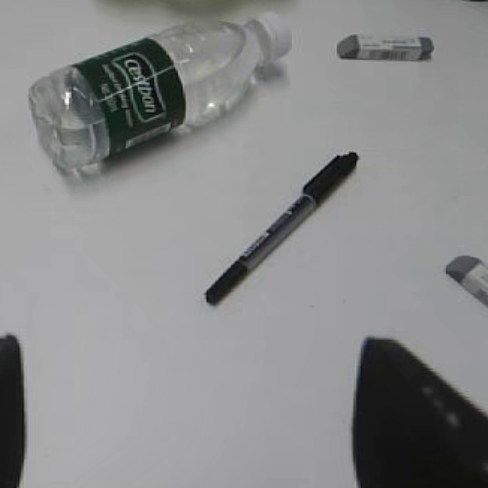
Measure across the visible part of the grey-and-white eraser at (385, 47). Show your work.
True size: about 6.6 cm
Edge pixels: (337, 46), (433, 48)
Size in pixels = sqrt((433 - 337)^2 + (48 - 46)^2) = 96 px
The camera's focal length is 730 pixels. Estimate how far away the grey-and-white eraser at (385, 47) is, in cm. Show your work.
Distance from the camera = focal length * true size / size in pixels = 730 * 6.6 / 96 = 50.2 cm
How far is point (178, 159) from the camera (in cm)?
46.0
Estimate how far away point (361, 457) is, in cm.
11.5
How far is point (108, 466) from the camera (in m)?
0.34
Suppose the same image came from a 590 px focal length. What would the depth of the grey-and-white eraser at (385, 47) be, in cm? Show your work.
Distance from the camera = focal length * true size / size in pixels = 590 * 6.6 / 96 = 40.6 cm
